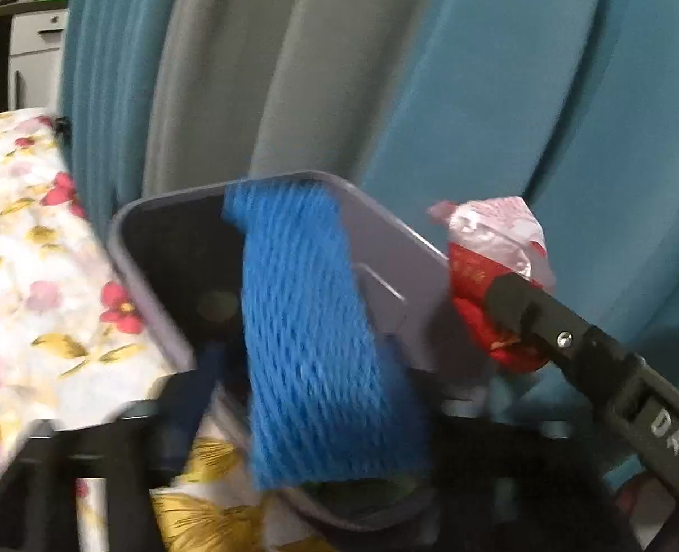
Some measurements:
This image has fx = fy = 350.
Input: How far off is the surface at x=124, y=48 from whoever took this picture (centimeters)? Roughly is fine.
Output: 36
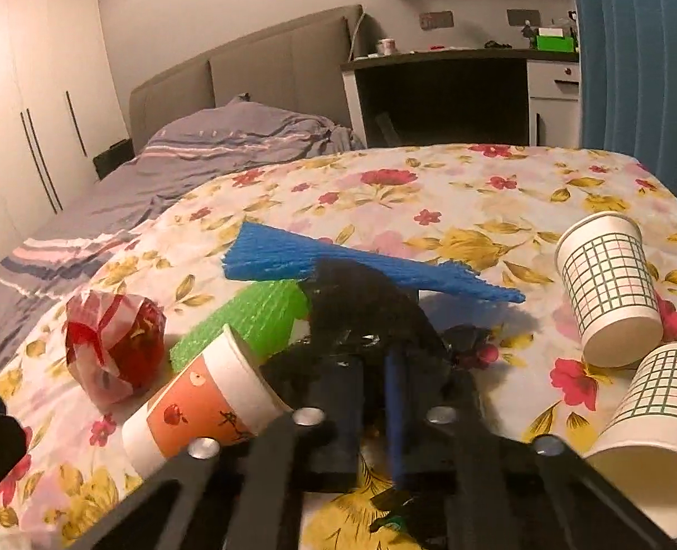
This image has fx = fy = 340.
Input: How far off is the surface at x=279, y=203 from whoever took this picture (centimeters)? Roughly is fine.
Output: 46
